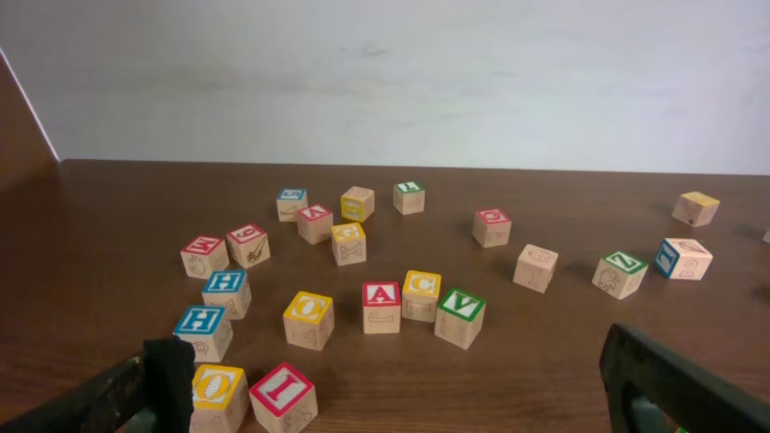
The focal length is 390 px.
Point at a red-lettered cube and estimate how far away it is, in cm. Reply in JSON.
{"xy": [205, 253], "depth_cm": 36.6}
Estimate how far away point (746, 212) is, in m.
0.507
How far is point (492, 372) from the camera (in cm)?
29.2
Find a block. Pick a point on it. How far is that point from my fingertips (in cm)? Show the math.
Where the fingertips would meet: at (381, 355), depth ≈ 9.5 cm
Block: at (308, 314), depth ≈ 29.9 cm
Ahead = object depth − fingertip depth = 29.9 − 9.5 = 20.4 cm
Right of the fingertips ≈ -5.8 cm
Down from the fingertips ≈ 4.1 cm
Straight-line distance = √(ahead² + right² + down²) = √(20.4² + (-5.8)² + 4.1²) = 21.6 cm
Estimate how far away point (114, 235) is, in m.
0.448
